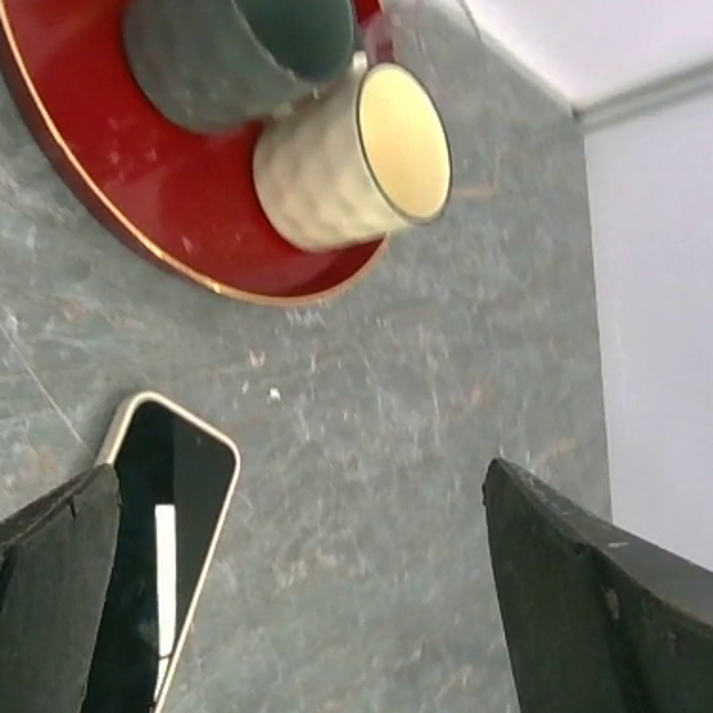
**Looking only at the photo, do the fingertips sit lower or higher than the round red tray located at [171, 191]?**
Lower.

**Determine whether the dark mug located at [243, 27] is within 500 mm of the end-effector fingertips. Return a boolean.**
True

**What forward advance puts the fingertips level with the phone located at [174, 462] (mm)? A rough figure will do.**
Approx. 123 mm.

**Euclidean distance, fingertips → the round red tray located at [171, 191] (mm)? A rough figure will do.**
Approx. 278 mm.

